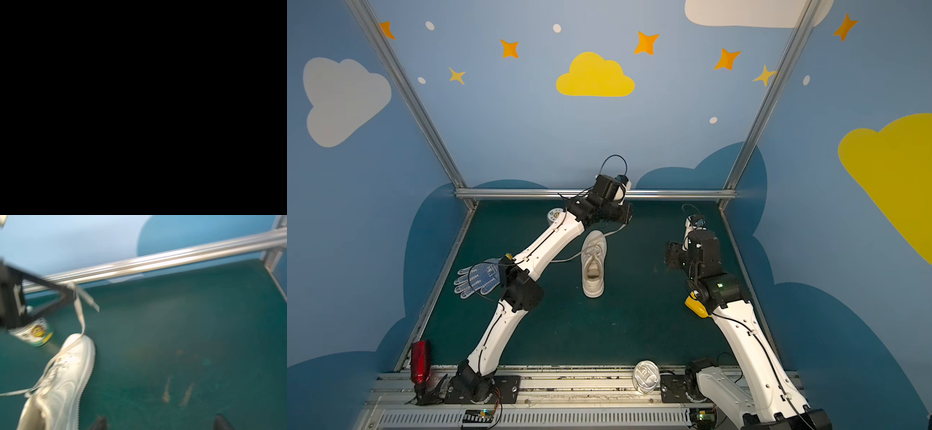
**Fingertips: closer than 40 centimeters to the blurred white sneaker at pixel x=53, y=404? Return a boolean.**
True

